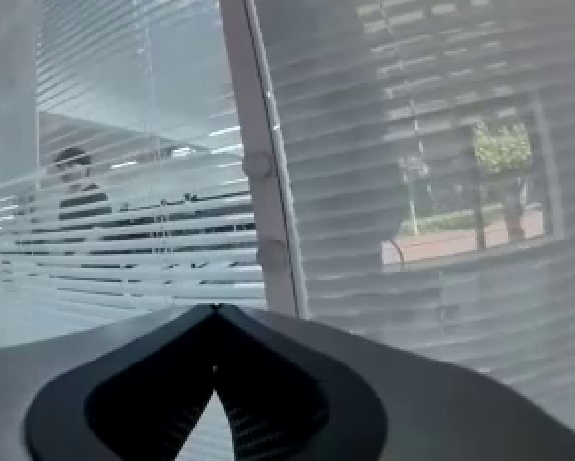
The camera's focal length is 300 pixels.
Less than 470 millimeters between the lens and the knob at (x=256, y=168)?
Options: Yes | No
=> Yes
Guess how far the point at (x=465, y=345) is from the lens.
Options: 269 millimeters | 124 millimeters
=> 269 millimeters
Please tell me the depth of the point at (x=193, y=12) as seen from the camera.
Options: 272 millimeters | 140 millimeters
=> 272 millimeters
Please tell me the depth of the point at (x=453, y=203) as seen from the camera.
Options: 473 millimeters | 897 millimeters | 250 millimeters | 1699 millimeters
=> 250 millimeters
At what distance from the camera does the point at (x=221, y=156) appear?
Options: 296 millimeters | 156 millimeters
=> 296 millimeters
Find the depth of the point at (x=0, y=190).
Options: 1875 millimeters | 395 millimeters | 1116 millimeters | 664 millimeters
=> 395 millimeters
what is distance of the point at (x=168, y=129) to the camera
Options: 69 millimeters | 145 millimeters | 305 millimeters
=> 305 millimeters
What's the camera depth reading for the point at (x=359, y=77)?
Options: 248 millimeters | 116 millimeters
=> 248 millimeters
